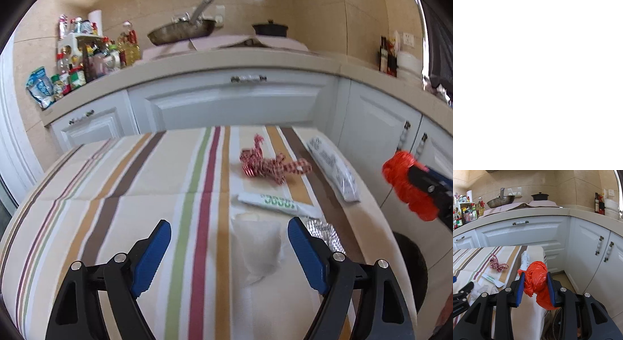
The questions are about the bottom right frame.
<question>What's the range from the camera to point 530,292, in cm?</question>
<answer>Roughly 10.6 cm.</answer>
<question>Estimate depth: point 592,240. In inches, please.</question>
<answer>Close to 16.4 in.</answer>
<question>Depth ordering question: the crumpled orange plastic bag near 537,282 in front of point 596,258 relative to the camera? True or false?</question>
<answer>True</answer>
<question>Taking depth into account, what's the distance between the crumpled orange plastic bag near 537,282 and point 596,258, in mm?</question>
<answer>Somewhere around 470 mm.</answer>
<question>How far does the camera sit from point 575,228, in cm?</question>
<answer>The camera is 58.3 cm from point 575,228.</answer>
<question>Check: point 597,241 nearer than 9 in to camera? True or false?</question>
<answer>False</answer>
